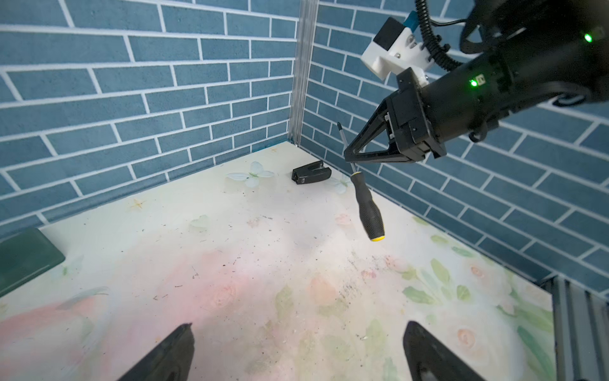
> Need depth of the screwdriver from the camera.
259 mm
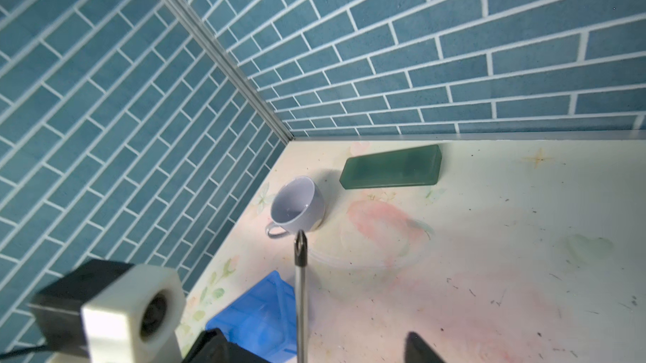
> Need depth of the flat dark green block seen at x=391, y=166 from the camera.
481 mm
